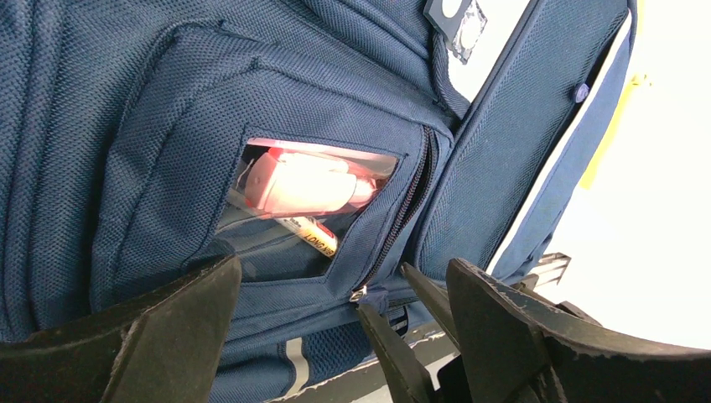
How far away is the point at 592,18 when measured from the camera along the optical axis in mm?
240

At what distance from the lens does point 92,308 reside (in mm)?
113

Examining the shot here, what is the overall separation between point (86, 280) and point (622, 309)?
2.847ft

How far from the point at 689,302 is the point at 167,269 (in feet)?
2.769

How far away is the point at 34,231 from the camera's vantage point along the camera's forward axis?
103mm

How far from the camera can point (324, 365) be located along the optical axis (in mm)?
230

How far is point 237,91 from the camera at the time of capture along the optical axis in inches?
3.93

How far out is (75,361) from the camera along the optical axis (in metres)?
0.062

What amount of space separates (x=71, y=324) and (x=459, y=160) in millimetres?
201

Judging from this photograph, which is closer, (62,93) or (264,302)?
(62,93)

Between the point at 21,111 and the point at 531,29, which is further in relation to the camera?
the point at 531,29

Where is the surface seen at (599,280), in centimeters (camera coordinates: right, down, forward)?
(49.1, 15.8, 73.6)

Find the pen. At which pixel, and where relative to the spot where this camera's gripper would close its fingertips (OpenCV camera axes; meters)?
[311,236], offset (-0.015, -0.009, 0.021)

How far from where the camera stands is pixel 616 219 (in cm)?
71.4

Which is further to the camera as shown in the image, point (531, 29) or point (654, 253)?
point (654, 253)

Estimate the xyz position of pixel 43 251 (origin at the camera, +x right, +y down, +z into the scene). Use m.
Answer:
(-0.093, 0.014, 0.105)

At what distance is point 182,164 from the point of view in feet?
0.339

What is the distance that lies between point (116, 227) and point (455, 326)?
0.116m
